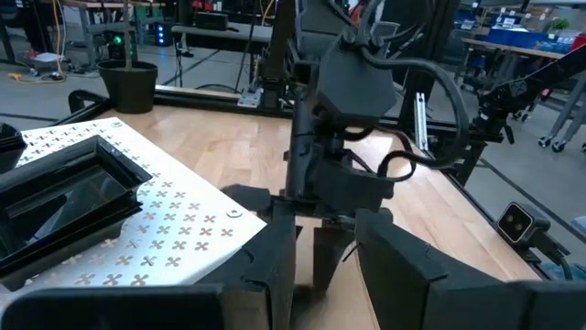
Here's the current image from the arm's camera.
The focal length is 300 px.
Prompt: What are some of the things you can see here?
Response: Robot arm, black tray, perforated white board, black pot, cables

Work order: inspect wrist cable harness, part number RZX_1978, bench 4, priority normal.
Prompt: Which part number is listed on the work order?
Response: RZX_1978

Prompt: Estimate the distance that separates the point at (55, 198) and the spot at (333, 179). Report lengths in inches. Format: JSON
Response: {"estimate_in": 7.3}

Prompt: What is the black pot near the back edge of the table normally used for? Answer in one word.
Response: Planting

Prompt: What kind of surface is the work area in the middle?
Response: A light wooden tabletop

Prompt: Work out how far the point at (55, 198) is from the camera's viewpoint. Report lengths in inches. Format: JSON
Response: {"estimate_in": 5.6}

